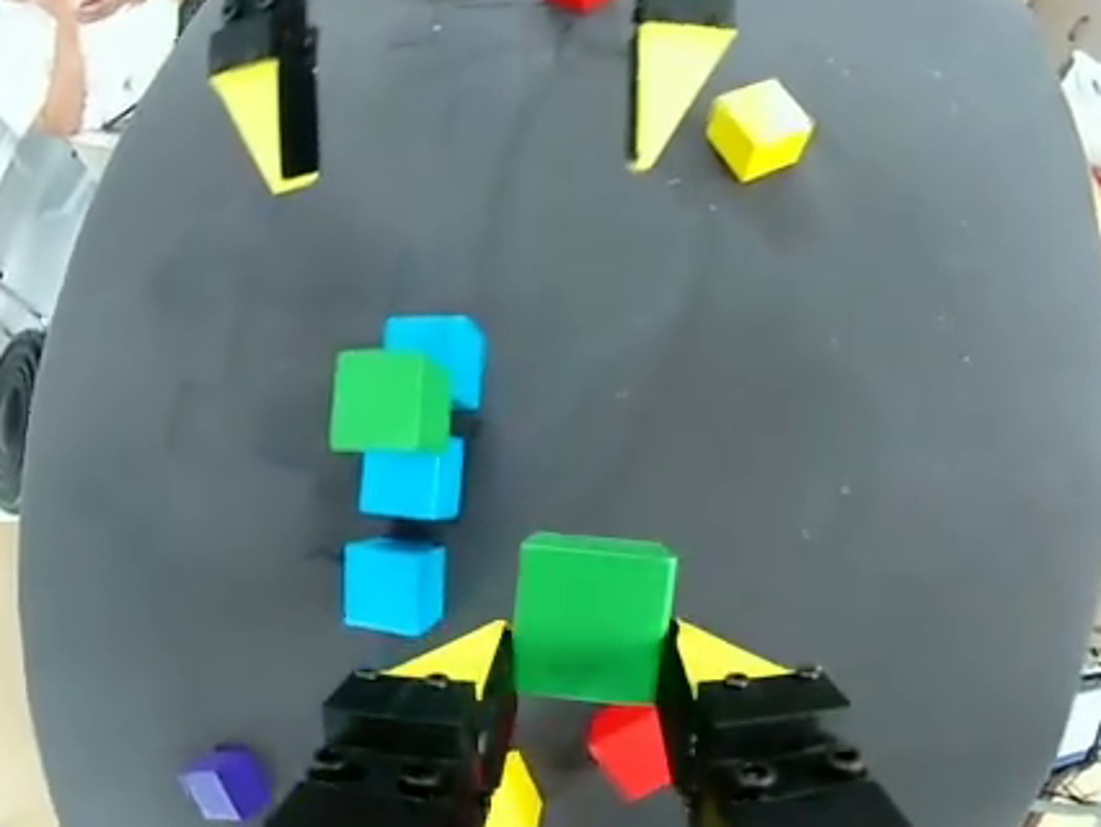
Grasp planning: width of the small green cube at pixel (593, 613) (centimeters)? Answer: 3.0
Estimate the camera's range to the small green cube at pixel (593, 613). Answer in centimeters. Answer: 10.0
